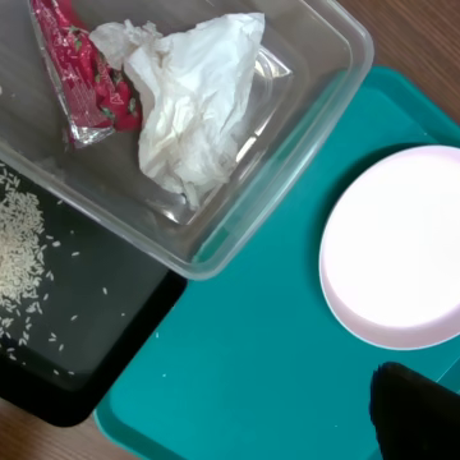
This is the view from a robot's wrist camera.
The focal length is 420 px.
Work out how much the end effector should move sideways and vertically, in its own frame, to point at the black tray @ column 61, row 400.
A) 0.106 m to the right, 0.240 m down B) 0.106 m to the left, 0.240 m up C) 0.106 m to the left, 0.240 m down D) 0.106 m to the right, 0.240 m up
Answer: C) 0.106 m to the left, 0.240 m down
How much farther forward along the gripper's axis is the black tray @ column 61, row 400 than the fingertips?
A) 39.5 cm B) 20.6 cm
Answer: B) 20.6 cm
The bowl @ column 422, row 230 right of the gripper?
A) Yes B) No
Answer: A) Yes
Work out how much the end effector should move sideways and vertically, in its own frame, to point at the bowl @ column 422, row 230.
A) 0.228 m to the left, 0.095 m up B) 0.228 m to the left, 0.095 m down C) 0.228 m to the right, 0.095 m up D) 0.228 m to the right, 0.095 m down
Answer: D) 0.228 m to the right, 0.095 m down
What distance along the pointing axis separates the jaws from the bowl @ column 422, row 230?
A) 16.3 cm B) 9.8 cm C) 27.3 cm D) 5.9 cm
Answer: C) 27.3 cm
